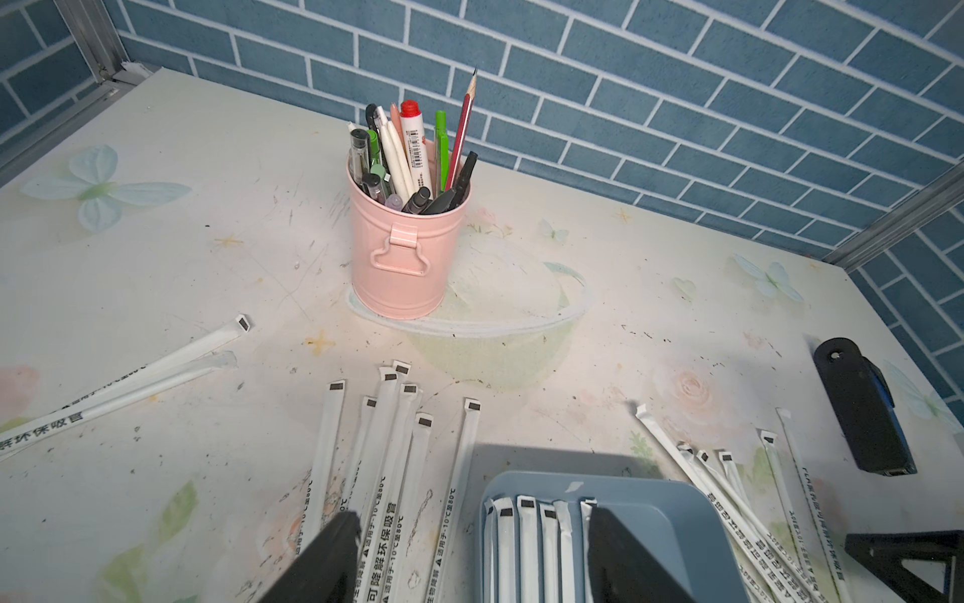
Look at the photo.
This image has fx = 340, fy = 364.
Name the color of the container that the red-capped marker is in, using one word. Pink
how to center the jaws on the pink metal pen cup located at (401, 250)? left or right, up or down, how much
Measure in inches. 2.0 to the left, then 0.7 up
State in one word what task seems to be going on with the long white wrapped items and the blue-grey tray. Sorting
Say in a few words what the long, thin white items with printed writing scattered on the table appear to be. Paper-wrapped straws or sticks
